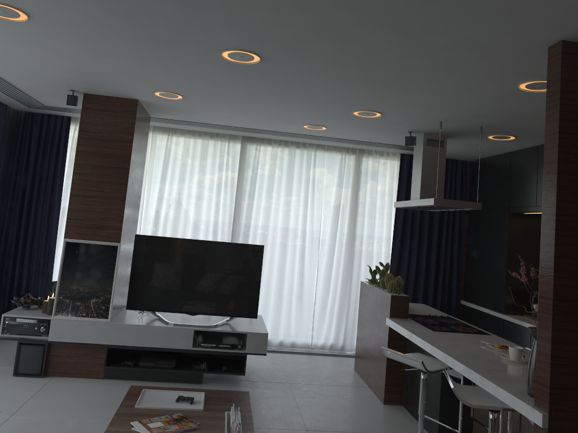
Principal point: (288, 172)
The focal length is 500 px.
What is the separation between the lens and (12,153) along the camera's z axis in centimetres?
584

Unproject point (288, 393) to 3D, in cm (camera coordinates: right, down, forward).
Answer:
(0, 200, 451)

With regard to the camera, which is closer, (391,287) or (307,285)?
(391,287)

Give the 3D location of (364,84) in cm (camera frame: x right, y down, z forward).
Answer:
(54, -62, 354)

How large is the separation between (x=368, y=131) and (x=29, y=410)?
12.5 feet

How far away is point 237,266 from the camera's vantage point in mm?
4811

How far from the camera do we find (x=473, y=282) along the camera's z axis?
610 centimetres

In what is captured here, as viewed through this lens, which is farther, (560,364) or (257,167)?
(257,167)

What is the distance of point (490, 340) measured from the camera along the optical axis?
3881mm

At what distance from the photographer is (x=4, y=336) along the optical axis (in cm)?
436

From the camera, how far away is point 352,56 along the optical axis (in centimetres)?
299

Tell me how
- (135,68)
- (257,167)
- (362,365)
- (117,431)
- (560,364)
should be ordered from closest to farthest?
(560,364)
(117,431)
(135,68)
(362,365)
(257,167)

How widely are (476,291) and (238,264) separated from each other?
120 inches

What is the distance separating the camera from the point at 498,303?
5.51m

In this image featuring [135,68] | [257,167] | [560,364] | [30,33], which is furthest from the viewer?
[257,167]

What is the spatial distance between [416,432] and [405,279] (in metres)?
2.54

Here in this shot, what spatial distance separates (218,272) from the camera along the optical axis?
15.7ft

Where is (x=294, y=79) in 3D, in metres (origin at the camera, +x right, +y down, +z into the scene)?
(0.04, -0.67, 3.57)

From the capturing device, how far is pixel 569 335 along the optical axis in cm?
234

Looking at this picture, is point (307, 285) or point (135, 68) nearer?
point (135, 68)

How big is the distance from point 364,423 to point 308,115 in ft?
8.78

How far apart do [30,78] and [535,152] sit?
486 centimetres

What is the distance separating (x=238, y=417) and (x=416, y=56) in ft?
7.66
